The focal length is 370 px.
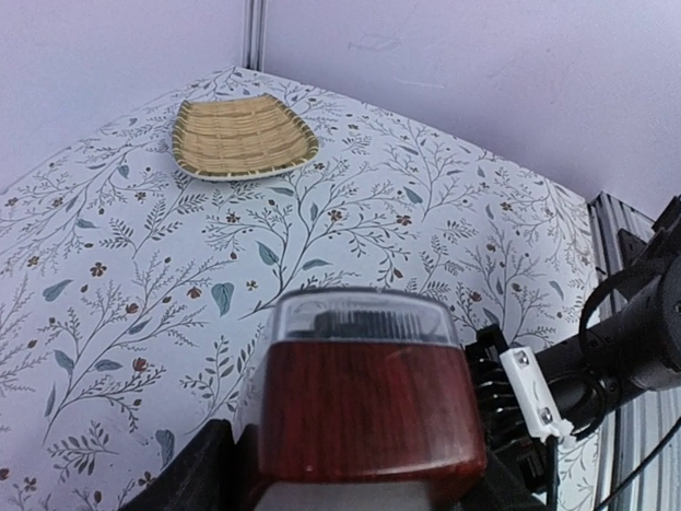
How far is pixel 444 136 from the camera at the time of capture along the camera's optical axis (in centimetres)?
56.9

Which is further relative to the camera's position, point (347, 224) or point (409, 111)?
point (409, 111)

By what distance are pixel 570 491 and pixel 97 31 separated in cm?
71.6

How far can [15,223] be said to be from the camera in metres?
0.305

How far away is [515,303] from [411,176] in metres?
0.210

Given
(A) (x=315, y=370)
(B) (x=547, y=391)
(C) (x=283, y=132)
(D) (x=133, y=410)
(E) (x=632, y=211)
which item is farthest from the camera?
(E) (x=632, y=211)

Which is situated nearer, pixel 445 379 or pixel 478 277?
pixel 445 379

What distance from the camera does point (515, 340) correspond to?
312 millimetres

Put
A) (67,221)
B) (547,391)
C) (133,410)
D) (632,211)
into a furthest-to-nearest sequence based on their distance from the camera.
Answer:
(632,211)
(67,221)
(133,410)
(547,391)

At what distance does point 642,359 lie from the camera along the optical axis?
0.135 m

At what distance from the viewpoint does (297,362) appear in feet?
0.202

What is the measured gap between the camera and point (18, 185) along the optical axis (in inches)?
13.54

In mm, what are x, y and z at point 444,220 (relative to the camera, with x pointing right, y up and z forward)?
(119, 40, 415)

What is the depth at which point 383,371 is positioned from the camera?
2.42 inches

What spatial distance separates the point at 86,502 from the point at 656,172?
85.4 centimetres

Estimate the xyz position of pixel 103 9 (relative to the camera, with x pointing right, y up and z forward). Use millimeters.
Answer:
(-314, 326, 349)

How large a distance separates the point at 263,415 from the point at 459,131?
2.181ft

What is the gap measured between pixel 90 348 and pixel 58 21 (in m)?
0.393

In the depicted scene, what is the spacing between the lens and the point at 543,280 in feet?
1.226

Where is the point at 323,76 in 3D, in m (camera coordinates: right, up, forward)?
(-0.033, 0.350, 0.672)

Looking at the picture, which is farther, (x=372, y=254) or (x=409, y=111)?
(x=409, y=111)

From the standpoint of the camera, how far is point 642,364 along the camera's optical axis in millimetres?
136

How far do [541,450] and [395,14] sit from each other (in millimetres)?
637
